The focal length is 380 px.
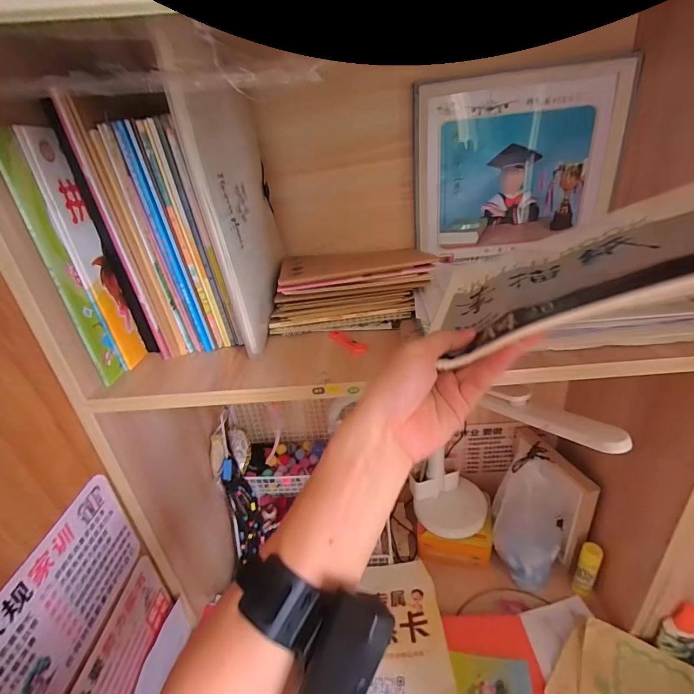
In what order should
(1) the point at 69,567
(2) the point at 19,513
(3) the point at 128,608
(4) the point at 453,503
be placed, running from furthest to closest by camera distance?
(4) the point at 453,503
(3) the point at 128,608
(1) the point at 69,567
(2) the point at 19,513

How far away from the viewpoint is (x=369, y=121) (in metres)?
0.550

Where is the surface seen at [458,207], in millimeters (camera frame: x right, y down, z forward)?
(166, -209, 567)

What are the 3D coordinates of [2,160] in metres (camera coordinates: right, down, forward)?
(-0.291, -0.158, 0.321)

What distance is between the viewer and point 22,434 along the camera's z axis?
1.140ft

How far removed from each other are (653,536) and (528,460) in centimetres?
17.9

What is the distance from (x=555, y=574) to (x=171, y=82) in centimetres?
91.6

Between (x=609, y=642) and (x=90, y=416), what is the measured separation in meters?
0.800

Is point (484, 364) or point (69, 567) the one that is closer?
point (484, 364)

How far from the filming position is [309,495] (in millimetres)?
260

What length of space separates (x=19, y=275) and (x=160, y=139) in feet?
0.604

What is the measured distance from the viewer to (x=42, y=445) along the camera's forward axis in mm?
370

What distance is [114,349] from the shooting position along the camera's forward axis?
1.432 ft

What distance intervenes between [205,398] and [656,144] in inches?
23.52

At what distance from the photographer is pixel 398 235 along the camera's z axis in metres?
0.614

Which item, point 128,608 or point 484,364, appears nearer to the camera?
point 484,364

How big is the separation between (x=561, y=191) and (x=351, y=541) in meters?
0.560

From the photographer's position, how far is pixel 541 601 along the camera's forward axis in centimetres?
66.1

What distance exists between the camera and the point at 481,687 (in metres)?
0.544

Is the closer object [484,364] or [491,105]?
[484,364]

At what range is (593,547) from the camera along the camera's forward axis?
2.092ft

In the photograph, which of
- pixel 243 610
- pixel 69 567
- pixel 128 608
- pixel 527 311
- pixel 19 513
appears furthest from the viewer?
pixel 128 608

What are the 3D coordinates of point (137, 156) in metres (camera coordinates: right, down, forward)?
(-0.211, -0.192, 0.383)
